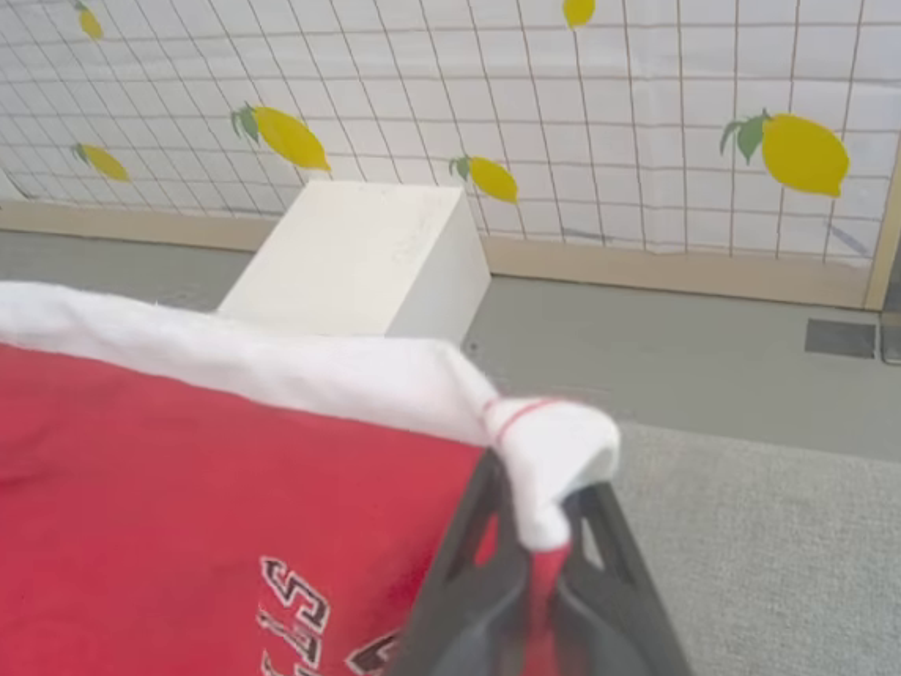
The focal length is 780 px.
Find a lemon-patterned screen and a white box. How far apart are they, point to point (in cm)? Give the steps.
Lemon-patterned screen: pixel (526, 35), depth: about 72.4 cm
White box: pixel (361, 265), depth: about 85.2 cm
Gap in the image plane: about 26.3 cm
Depth gap = 85.2 - 72.4 = 12.8 cm
Distance = sqrt(gap in the image plane^2 + depth gap^2) = sqrt(26.3^2 + 12.8^2) = 29.2 cm
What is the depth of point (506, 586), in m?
0.08
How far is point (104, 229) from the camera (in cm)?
121.1
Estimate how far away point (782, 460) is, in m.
0.38
